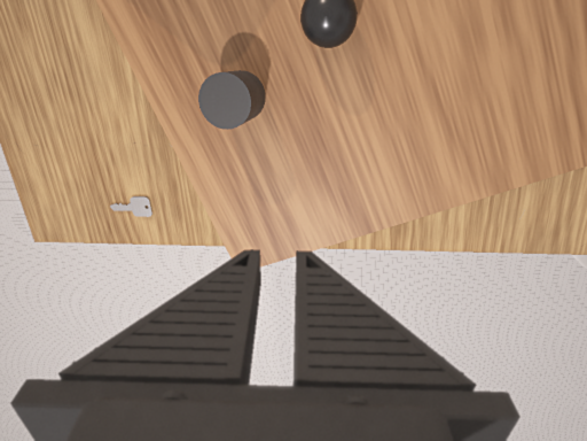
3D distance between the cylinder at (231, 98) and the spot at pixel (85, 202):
9 inches
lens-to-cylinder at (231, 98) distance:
12 inches
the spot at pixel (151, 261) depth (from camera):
48 inches
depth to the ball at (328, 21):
11 inches
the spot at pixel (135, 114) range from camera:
15 inches
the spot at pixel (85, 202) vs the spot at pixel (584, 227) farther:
The spot at pixel (85, 202)
